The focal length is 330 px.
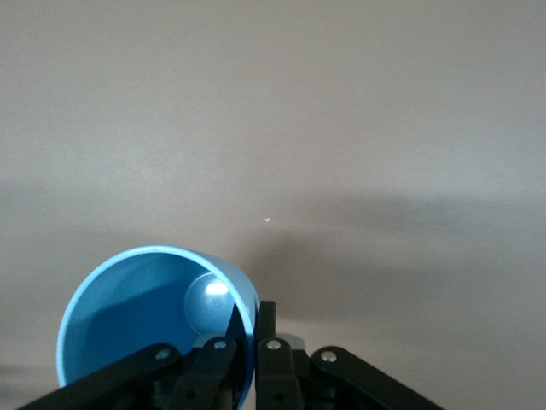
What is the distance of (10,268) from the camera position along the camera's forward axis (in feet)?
0.98

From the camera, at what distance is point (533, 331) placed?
30.0 centimetres

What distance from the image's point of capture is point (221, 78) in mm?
287

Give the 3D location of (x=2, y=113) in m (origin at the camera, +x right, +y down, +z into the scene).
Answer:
(-0.241, -0.084, 0.289)

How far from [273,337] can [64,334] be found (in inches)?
3.32

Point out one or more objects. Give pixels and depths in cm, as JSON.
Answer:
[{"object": "cup", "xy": [153, 320], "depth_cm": 18.4}]

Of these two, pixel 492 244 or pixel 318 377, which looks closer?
pixel 318 377

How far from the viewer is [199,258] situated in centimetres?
13.4

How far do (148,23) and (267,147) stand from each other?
5.85 inches

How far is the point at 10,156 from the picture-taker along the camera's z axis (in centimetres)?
29.2

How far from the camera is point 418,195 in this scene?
293 millimetres

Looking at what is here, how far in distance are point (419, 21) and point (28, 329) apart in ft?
1.46

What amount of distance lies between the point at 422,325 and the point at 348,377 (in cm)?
23.4

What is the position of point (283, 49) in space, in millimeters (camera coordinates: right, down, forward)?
(7, -137, 285)

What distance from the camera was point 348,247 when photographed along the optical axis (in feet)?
0.97

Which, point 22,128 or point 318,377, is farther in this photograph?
point 22,128

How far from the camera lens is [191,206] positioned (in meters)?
0.29
